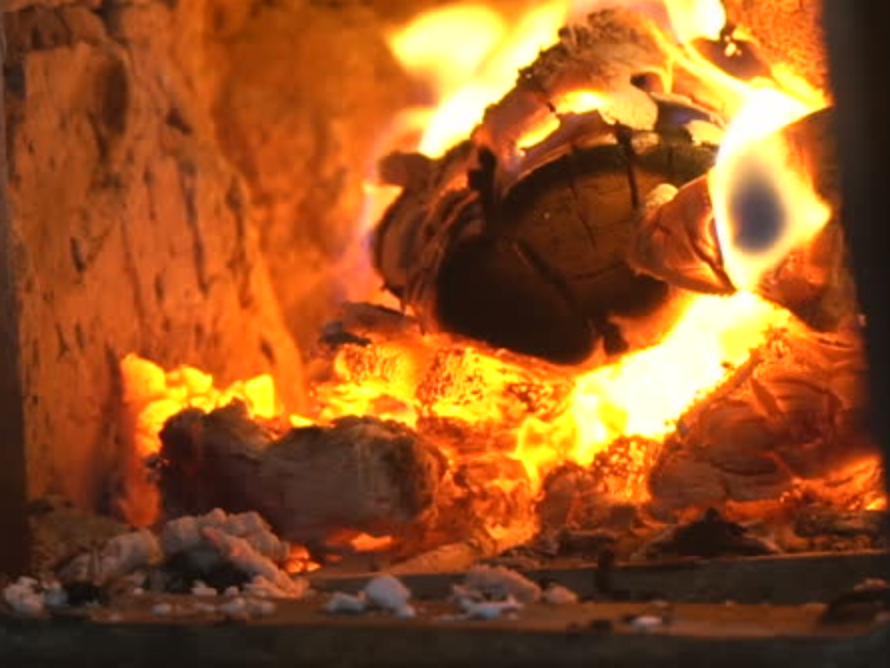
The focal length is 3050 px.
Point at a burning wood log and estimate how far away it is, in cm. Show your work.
Pixel: (551, 201)
Edge pixels: (451, 329), (667, 41)
Apparent size = √((667 − 451)² + (329 − 41)²) = 360 px
Real size ≈ 10.5 cm
Depth = focal length × real size / apparent size = 3050 × 10.5 / 360 = 89.0 cm
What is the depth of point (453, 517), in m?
0.835
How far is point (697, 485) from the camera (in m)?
0.821
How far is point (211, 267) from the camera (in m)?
0.947
